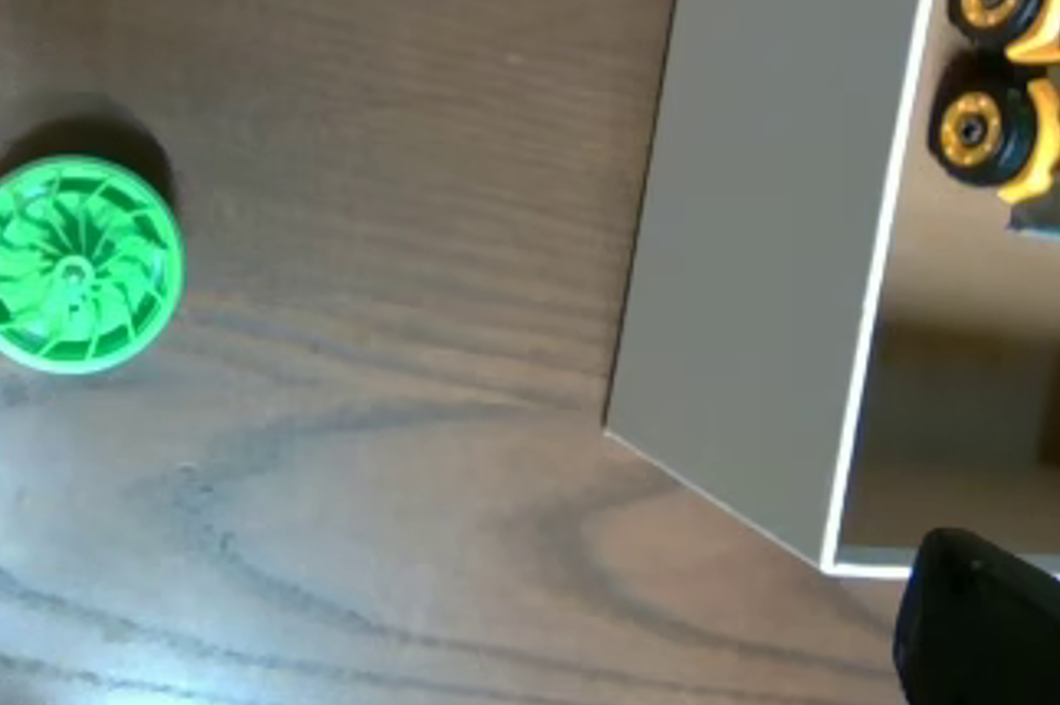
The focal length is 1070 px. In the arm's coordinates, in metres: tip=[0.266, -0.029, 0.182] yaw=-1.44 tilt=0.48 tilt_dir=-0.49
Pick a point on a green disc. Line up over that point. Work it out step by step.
Green disc: pixel (67, 263)
Going straight down, the gripper lands at: (171, 301)
Error right in the picture ~ -0.024 m
Error up in the picture ~ 0.010 m
Picture right, in the arm's axes = (cos(yaw), sin(yaw)) = (cos(-1.44), sin(-1.44)) = (0.130, -0.991)
Picture up, in the arm's axes = (-sin(yaw), cos(yaw)) = (0.991, 0.130)
Move = error right * picture right + error up * picture up = -0.024 * (0.130, -0.991) + 0.010 * (0.991, 0.130) = (0.007, 0.025) m
Target = tip + move = (0.266, -0.029) + (0.007, 0.025) = (0.273, -0.004) m
Length of the move = sqrt(0.007**2 + 0.025**2) = 0.026 m
Lined up before the move (within 0.02 m)? 0.026 >= 0.02, so no
